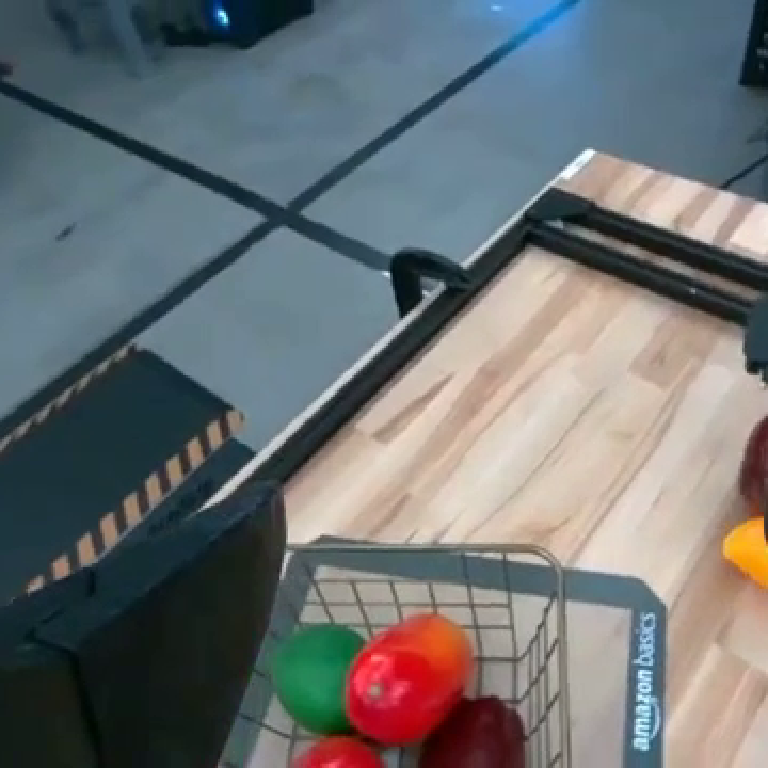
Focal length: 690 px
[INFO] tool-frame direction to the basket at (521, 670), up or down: down
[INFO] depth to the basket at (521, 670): 48.5cm
